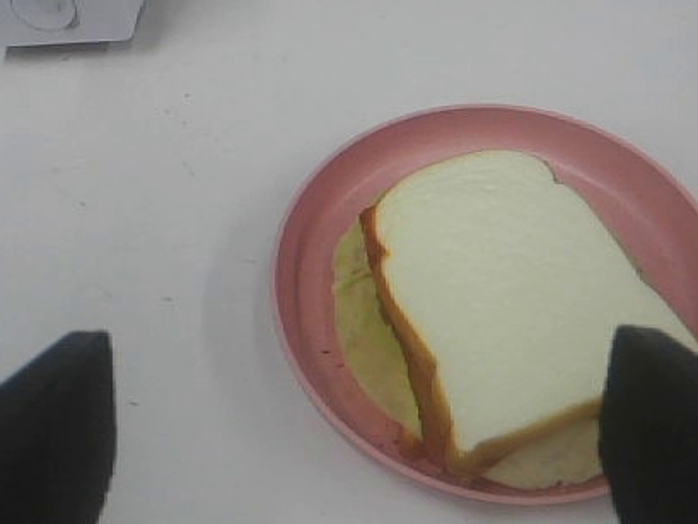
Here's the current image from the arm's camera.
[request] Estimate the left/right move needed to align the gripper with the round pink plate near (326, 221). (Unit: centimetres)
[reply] Close to 1.0 cm left.
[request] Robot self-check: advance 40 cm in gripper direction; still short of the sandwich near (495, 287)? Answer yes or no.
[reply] no
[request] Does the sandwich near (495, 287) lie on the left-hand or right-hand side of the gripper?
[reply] Right, that's it.
